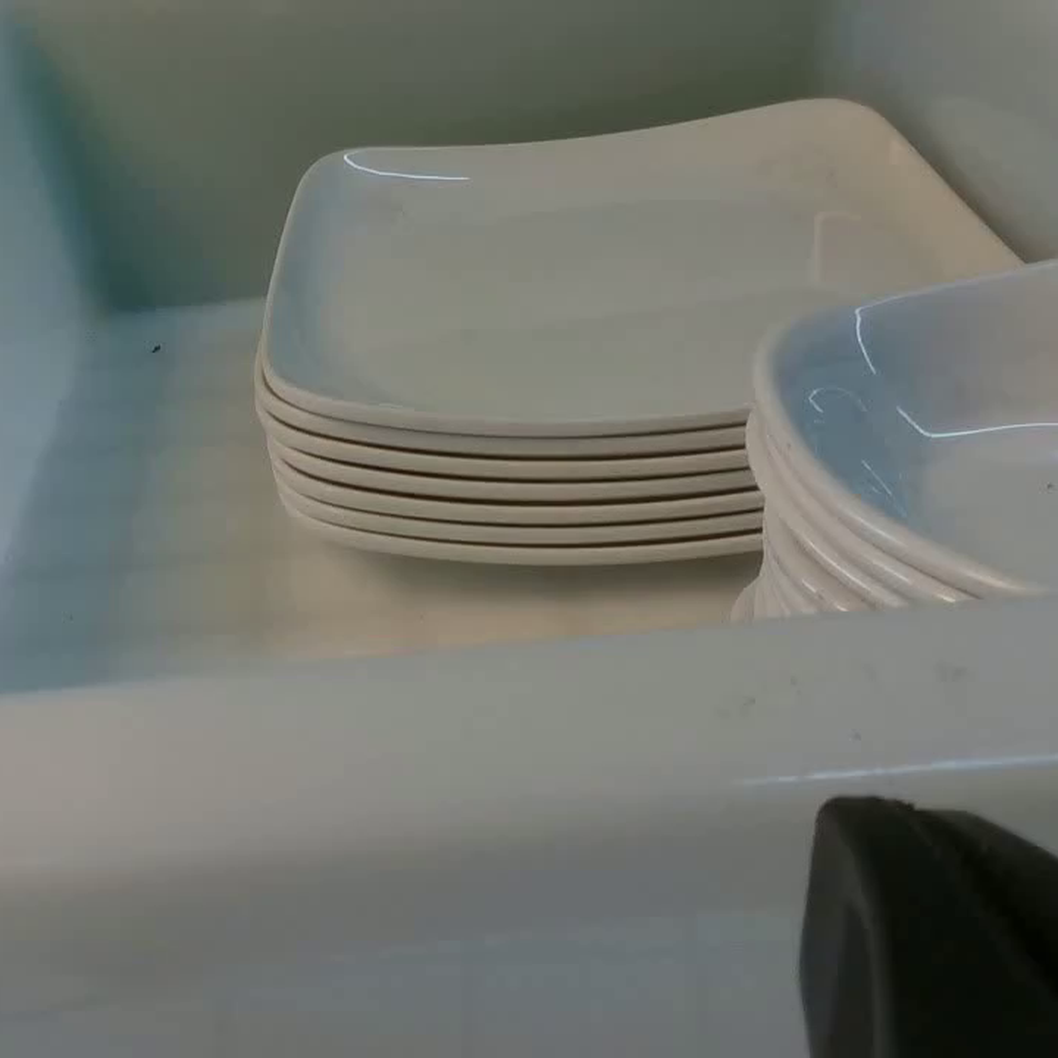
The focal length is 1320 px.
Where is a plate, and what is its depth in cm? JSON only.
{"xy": [535, 288], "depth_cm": 44.8}
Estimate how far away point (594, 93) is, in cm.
56.8
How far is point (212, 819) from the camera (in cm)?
14.2
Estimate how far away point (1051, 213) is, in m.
0.403
